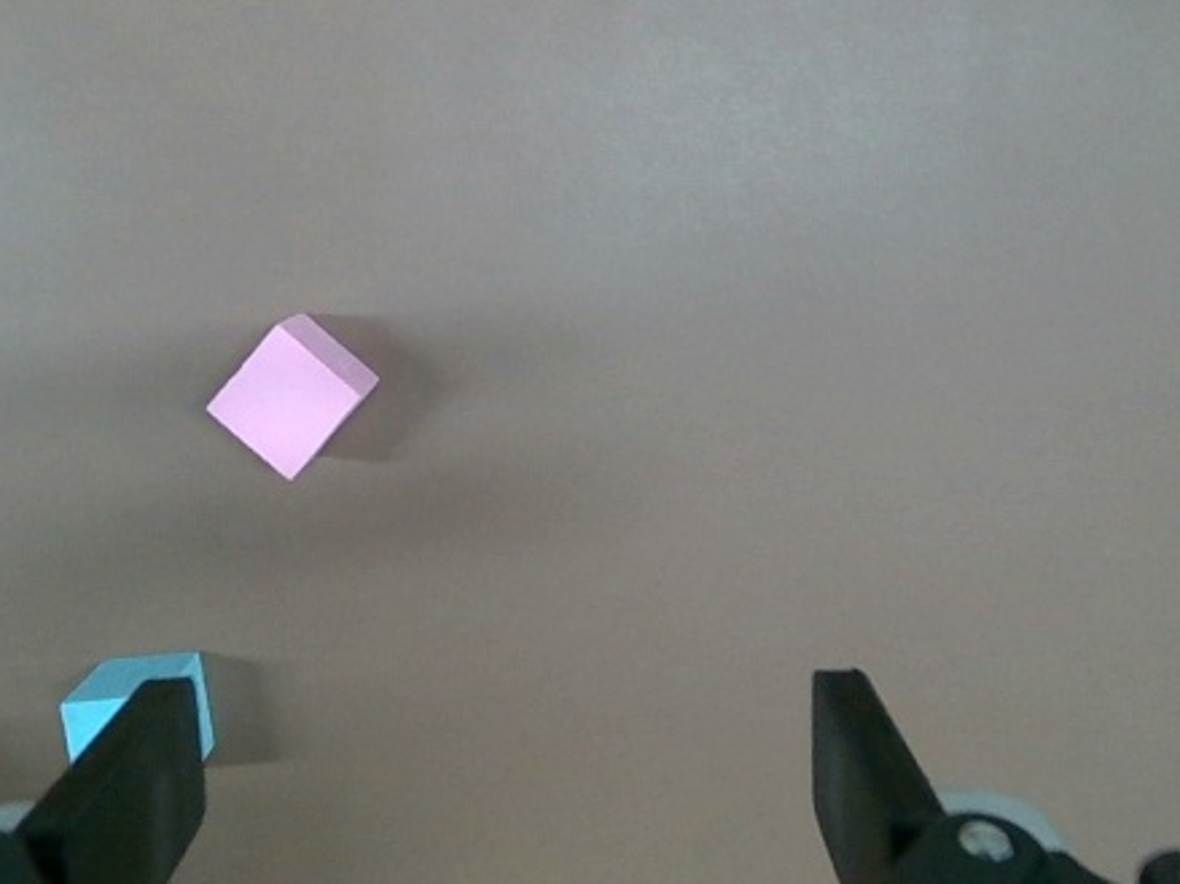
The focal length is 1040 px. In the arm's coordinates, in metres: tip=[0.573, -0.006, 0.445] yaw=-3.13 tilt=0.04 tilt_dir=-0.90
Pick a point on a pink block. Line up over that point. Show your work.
Pink block: at (294, 399)
Spot straight below the gripper: (570, 344)
Offset right in the image: about -0.144 m
Offset up in the image: about -0.020 m
Image right, in the arm's axes = (cos(yaw), sin(yaw)) = (cos(-3.13), sin(-3.13)) = (-1.000, -0.012)
Image up, in the arm's axes = (-sin(yaw), cos(yaw)) = (0.012, -1.000)
Move = offset right * image right + offset up * image up = -0.144 * (-1.000, -0.012) + (-0.020) * (0.012, -1.000) = (0.144, 0.022) m
Goal = tip + move = (0.573, -0.006) + (0.144, 0.022) = (0.717, 0.016) m
Length of the move = sqrt(0.144^2 + 0.022^2) = 0.146 m
Lined up to begin with (within 0.02 m)? 0.146 >= 0.02, so no
